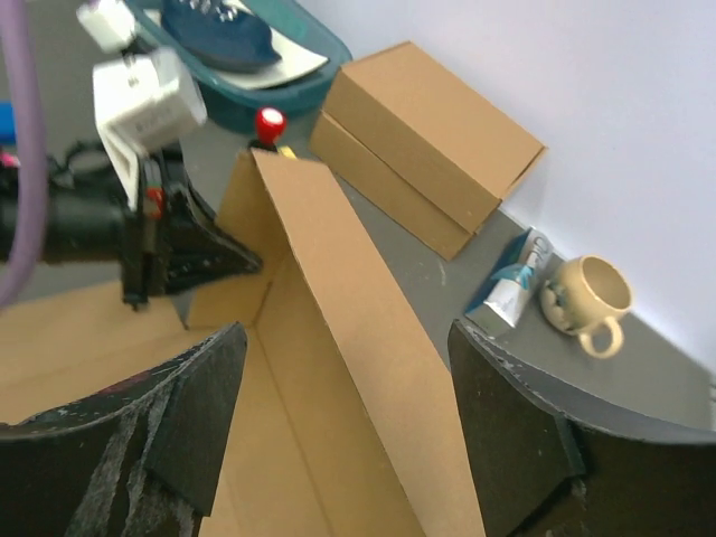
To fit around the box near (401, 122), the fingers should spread 25.4 cm.
